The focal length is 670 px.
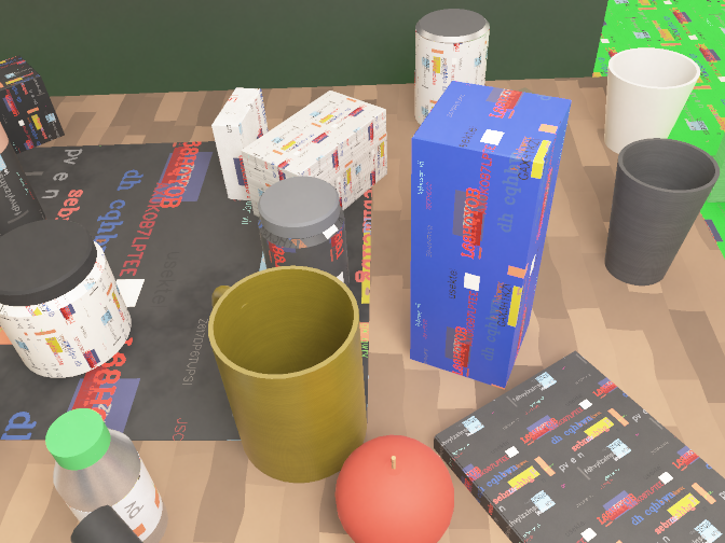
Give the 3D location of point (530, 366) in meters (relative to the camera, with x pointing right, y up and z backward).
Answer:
(0.124, -0.071, -0.502)

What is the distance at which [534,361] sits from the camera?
506mm

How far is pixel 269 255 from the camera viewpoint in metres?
0.52

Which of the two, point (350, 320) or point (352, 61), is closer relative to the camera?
point (350, 320)

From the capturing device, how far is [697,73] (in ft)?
2.08

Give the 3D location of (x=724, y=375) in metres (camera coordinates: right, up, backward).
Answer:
(0.259, -0.075, -0.490)

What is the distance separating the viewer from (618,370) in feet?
1.63

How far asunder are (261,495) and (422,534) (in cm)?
12.0

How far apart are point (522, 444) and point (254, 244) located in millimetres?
303

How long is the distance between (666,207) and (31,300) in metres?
0.45

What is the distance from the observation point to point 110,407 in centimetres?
49.0

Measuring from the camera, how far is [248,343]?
1.477ft

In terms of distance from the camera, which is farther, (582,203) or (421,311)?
(582,203)

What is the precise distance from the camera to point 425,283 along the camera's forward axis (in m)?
0.45

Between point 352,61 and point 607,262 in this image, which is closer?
point 607,262

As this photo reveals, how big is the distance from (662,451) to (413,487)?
17.3 cm

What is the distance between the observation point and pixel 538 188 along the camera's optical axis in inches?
14.26
